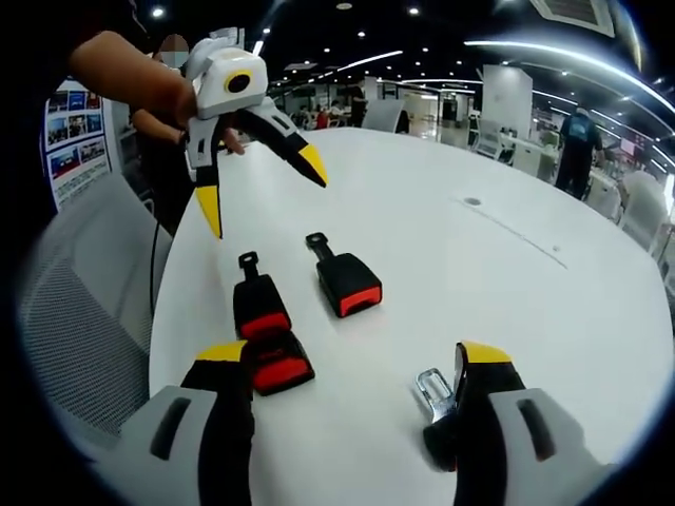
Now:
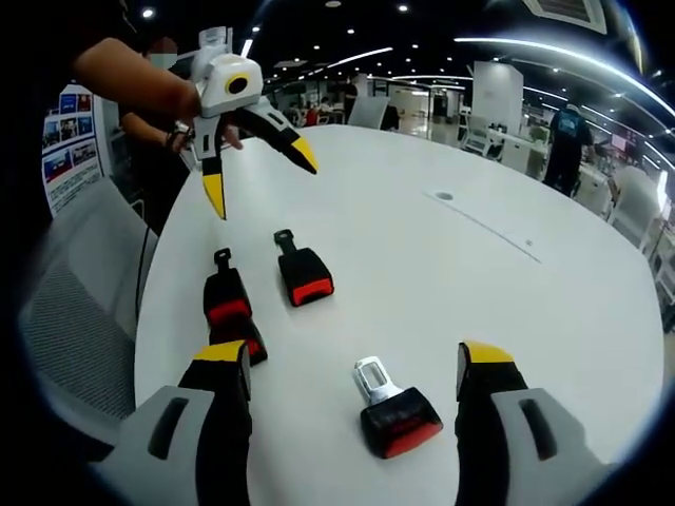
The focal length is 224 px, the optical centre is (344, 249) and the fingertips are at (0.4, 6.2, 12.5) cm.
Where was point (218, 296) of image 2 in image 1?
[251, 308]
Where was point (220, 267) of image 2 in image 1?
[248, 273]
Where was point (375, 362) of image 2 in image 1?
[435, 374]
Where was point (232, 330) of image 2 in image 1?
[274, 346]
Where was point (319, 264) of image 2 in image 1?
[365, 270]
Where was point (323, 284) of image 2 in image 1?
[372, 292]
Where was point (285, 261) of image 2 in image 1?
[325, 268]
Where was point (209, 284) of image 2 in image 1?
[237, 292]
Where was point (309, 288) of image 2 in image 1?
[357, 297]
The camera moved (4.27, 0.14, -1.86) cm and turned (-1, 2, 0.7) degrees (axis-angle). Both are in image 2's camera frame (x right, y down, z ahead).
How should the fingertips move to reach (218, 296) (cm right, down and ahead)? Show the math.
Same point in image 1: (251, 308)
Lens distortion: too large to triangulate
Estimated depth ≈ 20.5 cm
Right of the camera ≈ -13.2 cm
Down from the camera ≈ 5.0 cm
Offset = (right, down, depth) - fingertips = (-13.2, 5.0, 20.5) - (0.4, 6.2, 12.5) = (-13.6, -1.2, 8.0) cm
Between the fingers? no
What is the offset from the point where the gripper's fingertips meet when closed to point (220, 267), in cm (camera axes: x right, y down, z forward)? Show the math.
Same point in image 1: (248, 273)
Lens distortion: too large to triangulate
Estimated depth ≈ 28.4 cm
Right of the camera ≈ -17.6 cm
Down from the camera ≈ 2.5 cm
Offset = (right, down, depth) - fingertips = (-17.6, 2.5, 28.4) - (0.4, 6.2, 12.5) = (-18.0, -3.7, 15.9) cm
Between the fingers? no
